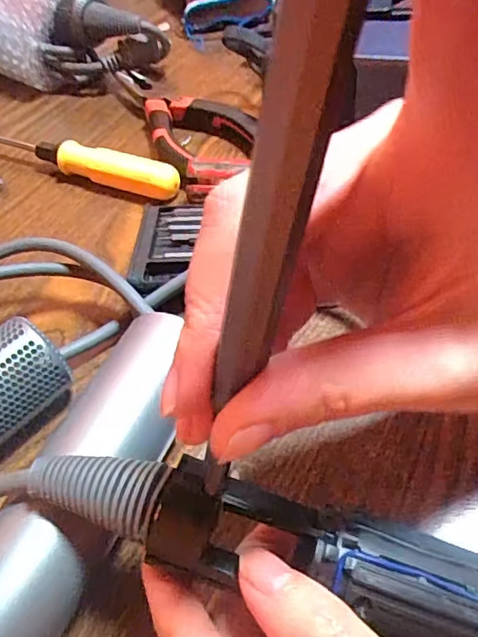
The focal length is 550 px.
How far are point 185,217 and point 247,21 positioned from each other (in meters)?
0.247

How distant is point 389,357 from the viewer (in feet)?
0.375

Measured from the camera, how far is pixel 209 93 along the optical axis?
40.5cm

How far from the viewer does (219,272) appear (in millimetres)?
108

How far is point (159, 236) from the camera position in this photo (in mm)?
286

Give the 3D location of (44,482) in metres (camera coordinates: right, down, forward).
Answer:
(-0.058, 0.048, 0.160)

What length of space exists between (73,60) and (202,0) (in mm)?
129

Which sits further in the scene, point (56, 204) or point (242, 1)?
point (242, 1)

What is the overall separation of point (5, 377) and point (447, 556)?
0.536 feet

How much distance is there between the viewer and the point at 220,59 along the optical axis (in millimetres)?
427

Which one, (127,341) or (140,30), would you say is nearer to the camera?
(127,341)

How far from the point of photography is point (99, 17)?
0.388 metres

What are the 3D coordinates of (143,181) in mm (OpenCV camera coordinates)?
(-56, -79, 315)

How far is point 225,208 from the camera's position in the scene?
0.108 metres

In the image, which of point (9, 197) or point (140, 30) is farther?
point (140, 30)

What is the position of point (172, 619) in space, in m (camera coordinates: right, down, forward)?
(-0.017, 0.076, 0.138)

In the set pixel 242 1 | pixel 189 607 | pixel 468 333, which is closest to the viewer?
pixel 468 333

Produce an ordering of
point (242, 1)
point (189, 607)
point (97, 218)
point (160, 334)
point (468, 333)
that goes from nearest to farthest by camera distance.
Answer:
point (468, 333)
point (189, 607)
point (160, 334)
point (97, 218)
point (242, 1)

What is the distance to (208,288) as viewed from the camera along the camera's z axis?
0.109 meters

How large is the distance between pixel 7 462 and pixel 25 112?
27.9 cm

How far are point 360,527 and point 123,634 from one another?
0.298ft

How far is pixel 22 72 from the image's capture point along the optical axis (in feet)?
1.359
